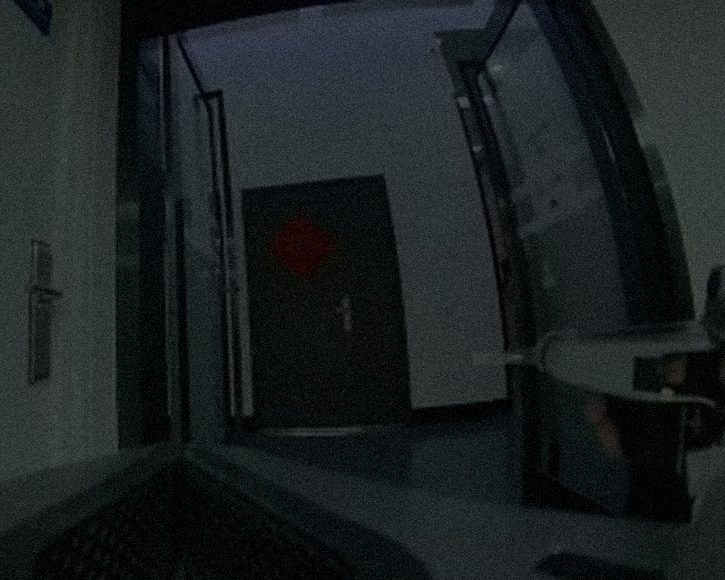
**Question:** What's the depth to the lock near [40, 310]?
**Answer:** 26.9 inches from the camera.

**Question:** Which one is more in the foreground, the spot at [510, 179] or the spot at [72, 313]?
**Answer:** The closer one is the spot at [72, 313].

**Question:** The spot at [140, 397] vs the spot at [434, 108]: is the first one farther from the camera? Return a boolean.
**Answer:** false

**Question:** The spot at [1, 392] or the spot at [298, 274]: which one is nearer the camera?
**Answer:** The spot at [1, 392] is nearer the lens.

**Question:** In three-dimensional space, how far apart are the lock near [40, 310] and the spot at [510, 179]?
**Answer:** approx 85.4 inches

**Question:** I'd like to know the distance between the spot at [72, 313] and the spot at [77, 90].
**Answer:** Around 25.9 inches, point to point.

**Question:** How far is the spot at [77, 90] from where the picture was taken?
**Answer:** Close to 32.3 inches.

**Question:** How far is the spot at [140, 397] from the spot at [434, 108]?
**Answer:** About 165.9 inches, straight-line.

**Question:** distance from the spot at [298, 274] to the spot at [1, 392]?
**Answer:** They're about 130.0 inches apart.

